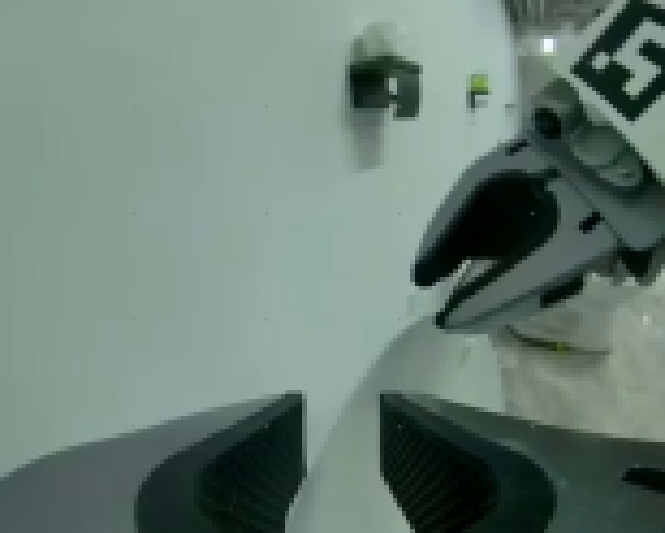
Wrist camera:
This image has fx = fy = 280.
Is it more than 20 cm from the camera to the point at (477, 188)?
no
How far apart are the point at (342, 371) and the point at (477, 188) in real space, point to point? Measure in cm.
64.8 cm
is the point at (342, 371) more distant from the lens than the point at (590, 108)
yes
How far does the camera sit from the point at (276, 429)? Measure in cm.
7.7 cm
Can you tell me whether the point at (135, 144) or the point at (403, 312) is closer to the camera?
the point at (135, 144)
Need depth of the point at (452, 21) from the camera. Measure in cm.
98.2 cm
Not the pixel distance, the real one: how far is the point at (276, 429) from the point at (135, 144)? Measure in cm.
34.8 cm
